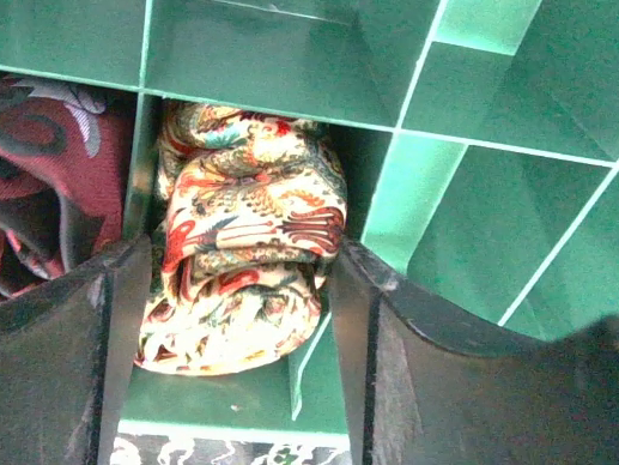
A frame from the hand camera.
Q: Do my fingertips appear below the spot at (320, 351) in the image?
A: No.
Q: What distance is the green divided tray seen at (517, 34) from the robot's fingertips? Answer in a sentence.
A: The green divided tray seen at (517, 34) lies roughly 4.7 inches from the fingertips.
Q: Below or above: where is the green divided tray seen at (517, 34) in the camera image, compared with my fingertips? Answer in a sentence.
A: The green divided tray seen at (517, 34) appears above the fingertips in the camera image.
